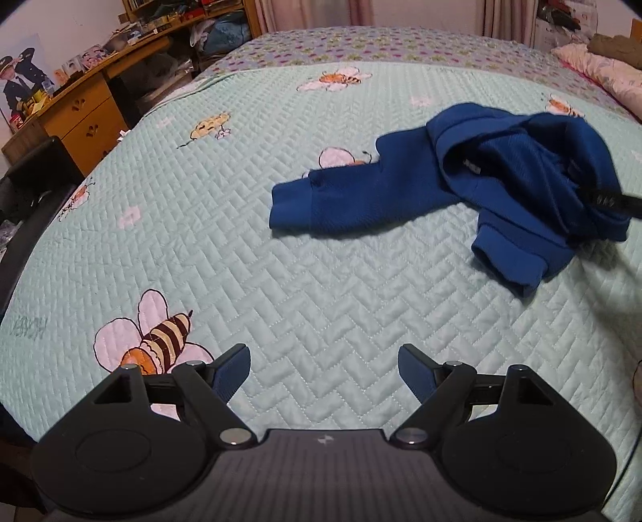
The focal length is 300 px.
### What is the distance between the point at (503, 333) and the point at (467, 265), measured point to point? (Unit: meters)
0.075 m.

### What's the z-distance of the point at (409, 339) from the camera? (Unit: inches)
9.2 in.

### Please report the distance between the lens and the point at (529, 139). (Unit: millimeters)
272 mm.

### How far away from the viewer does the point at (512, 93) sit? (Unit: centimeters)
50.6 cm.

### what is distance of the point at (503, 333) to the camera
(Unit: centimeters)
22.4 cm.

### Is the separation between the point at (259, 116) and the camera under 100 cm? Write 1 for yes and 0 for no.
1

